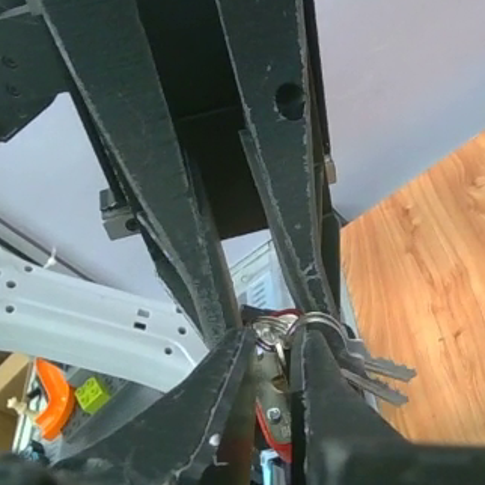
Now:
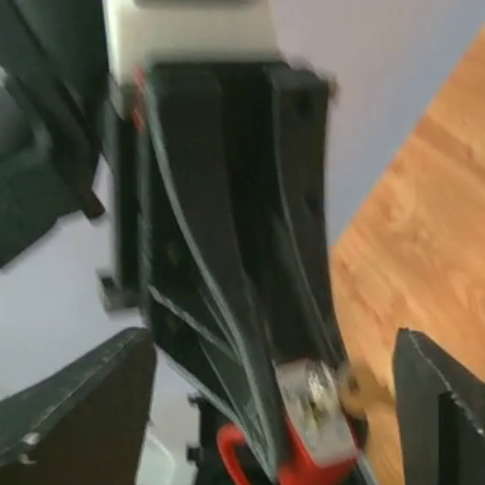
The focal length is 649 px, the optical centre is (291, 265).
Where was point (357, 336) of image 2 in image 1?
[404, 293]
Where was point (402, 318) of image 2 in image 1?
[460, 293]
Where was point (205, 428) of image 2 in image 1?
hidden
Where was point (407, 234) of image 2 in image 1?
out of view
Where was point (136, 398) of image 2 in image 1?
on the gripper
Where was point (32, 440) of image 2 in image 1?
on the gripper
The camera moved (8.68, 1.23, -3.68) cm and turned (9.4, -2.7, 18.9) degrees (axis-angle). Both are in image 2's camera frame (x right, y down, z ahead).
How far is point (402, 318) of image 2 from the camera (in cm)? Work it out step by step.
Match in image 1: (460, 293)
Lens distortion: small
With the camera's turn undone = (460, 293) rotated by (-9.4, 2.7, -18.9) degrees = (513, 337)
Disparity in x = 513 − 402 = 111 px
Pixels from centre = 513 − 291 = 222 px
Depth = (focal length × move right − pixels from centre × move ahead) / disparity = (649 × 8.68 − 222 × (-3.68)) / 111 = (5633.32 − (-816.96)) / 111 = 6450.28 / 111 = 58.1 cm
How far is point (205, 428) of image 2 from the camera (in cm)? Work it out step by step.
Match in image 1: hidden, so can't triangulate
Estimated depth ≈ 48.1 cm
